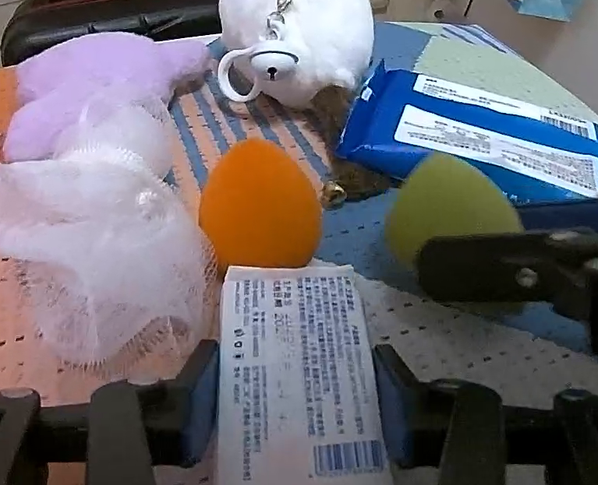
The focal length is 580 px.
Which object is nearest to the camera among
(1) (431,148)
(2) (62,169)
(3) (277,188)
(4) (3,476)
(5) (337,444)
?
(4) (3,476)

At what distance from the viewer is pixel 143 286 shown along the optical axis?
15.3 cm

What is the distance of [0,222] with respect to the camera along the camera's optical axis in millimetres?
149

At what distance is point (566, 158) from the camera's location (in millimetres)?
230

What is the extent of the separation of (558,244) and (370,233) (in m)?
0.098

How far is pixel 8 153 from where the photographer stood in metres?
0.212

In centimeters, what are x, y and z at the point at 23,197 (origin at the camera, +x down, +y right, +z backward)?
(-1.2, -7.6, -14.9)

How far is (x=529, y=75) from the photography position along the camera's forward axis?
0.340 m

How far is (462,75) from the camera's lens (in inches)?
12.93

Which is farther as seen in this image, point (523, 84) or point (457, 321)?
point (523, 84)

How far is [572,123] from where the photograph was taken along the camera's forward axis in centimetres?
25.1

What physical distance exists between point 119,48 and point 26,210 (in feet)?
0.450

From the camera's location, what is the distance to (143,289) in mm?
153

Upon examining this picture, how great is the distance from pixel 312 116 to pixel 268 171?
114 millimetres

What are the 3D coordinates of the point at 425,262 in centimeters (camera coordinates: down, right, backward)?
(0.6, 3.4, -15.6)

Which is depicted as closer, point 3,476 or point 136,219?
point 3,476

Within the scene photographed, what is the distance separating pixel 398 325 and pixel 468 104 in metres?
0.118

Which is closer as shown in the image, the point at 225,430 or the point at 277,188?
the point at 225,430

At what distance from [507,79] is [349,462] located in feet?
0.904

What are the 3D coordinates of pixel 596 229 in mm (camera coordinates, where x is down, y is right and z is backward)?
(-4, 95, -169)

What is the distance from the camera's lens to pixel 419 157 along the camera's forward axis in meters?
0.225

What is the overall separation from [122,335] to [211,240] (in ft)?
0.144

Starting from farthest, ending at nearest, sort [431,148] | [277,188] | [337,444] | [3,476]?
1. [431,148]
2. [277,188]
3. [337,444]
4. [3,476]
